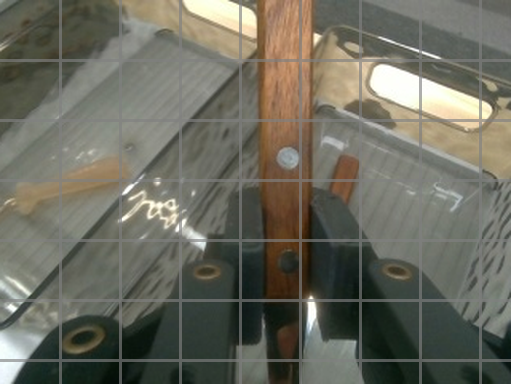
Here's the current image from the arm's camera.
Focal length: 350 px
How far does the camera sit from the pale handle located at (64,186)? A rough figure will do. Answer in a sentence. It's about 25 cm away.
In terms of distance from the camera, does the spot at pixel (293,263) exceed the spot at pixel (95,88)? no
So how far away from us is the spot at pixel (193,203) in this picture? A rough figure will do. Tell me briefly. Roughly 25 cm.
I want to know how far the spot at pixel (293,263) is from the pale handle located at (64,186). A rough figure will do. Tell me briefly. Approximately 22 cm.
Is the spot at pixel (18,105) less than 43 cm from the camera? yes
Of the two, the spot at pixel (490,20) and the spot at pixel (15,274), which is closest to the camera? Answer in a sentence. That's the spot at pixel (15,274).
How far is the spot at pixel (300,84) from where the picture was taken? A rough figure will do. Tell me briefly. Close to 9 cm.
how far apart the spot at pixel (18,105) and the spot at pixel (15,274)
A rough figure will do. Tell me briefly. Around 13 cm.
